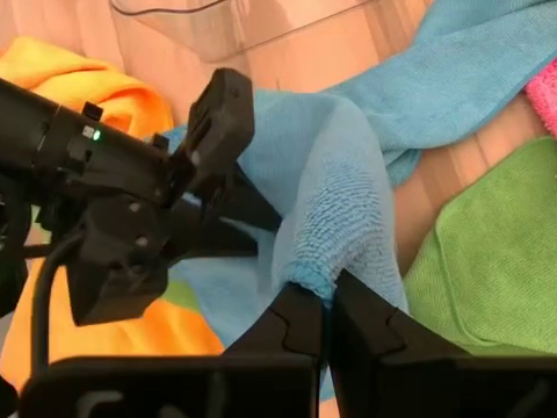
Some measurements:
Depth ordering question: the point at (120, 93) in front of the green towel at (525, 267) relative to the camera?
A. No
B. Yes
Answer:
A.
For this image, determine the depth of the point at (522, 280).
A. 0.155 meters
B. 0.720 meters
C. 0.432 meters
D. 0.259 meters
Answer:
D.
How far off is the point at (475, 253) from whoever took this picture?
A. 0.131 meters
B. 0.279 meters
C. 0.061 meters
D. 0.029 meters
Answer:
B.
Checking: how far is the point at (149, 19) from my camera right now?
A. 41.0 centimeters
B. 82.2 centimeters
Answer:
A.
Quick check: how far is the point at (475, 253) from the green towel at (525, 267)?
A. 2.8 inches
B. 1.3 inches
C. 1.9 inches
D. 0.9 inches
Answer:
B.
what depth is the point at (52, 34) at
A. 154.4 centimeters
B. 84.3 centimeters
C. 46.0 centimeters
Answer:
C.
